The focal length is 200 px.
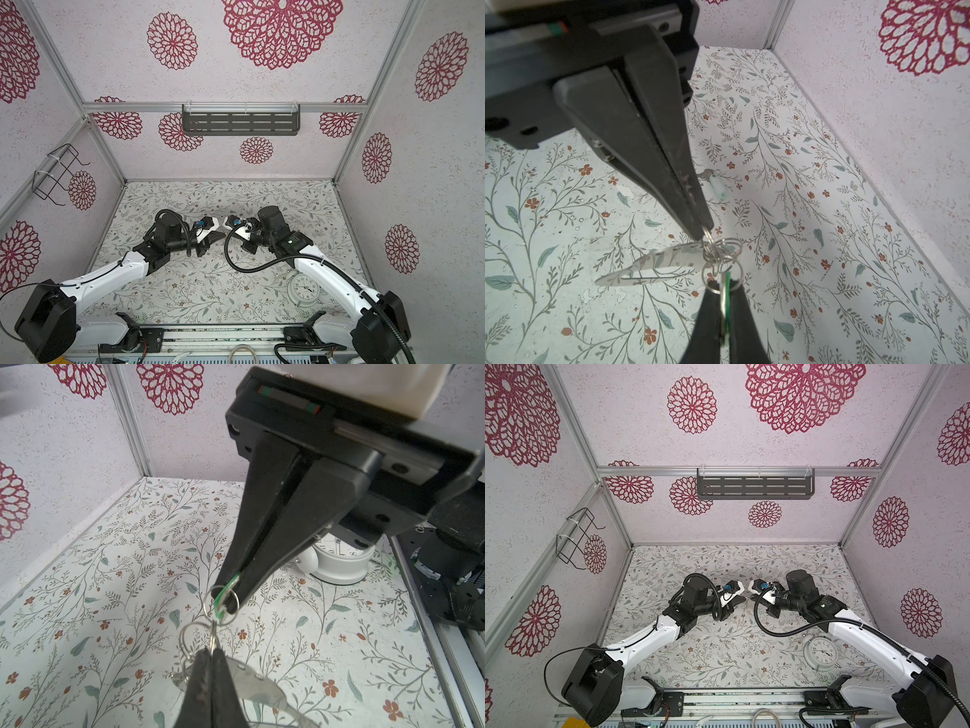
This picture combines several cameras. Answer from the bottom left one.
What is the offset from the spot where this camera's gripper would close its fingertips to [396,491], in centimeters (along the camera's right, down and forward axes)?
(8.3, -7.3, 0.9)

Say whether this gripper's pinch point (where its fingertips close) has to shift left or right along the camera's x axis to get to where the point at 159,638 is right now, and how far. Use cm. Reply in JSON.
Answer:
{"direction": "left", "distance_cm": 11.8}

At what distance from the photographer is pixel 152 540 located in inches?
18.32

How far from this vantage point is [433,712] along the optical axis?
270 mm

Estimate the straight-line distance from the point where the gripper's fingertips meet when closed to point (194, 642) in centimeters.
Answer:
24.0

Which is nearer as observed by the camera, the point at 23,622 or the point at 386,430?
the point at 386,430

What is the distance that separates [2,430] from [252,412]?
0.56 metres

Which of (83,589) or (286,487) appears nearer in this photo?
(286,487)

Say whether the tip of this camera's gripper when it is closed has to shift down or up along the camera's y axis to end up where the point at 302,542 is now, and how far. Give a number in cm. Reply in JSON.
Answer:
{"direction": "up", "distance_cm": 5.1}

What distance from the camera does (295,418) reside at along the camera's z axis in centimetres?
9.4

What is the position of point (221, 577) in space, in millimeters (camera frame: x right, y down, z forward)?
(-12, 15, 105)

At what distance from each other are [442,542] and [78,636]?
594 mm

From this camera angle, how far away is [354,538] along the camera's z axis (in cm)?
13.1

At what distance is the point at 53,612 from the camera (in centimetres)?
33.3

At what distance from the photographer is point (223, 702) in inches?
2.50

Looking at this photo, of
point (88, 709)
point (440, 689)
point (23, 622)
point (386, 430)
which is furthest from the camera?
point (23, 622)

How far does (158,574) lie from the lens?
0.40 meters

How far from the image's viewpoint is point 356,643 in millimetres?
318

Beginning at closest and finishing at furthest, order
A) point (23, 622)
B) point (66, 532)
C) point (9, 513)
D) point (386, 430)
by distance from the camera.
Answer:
point (386, 430), point (23, 622), point (9, 513), point (66, 532)

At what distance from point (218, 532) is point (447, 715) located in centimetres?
41.0

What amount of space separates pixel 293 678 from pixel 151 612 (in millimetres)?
238

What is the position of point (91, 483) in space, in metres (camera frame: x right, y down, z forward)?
(-0.449, -0.175, 0.541)

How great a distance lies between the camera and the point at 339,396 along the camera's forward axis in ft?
0.31

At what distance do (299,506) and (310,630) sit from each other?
0.927ft

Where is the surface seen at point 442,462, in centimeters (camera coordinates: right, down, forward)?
(7.2, -2.9, 8.8)

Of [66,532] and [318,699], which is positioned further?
[66,532]
